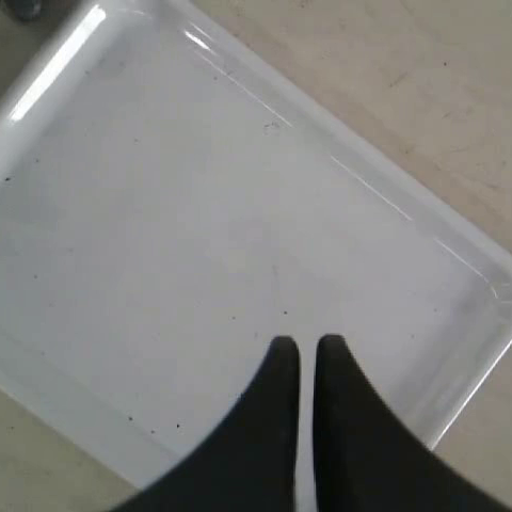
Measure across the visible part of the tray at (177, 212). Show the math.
True span ≈ 20.0 cm
Edges: (82, 446), (338, 120)
Span in pixels = √((338 - 82)² + (446 - 120)²) = 415 px
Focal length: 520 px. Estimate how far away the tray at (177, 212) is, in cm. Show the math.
Distance = focal length × true span / span in pixels = 520 × 20.0 / 415 = 25.1 cm
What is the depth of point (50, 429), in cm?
25.6
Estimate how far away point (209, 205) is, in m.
0.26
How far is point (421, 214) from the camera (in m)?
0.26
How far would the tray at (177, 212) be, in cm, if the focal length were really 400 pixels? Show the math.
Distance = focal length × true span / span in pixels = 400 × 20.0 / 415 = 19.3 cm
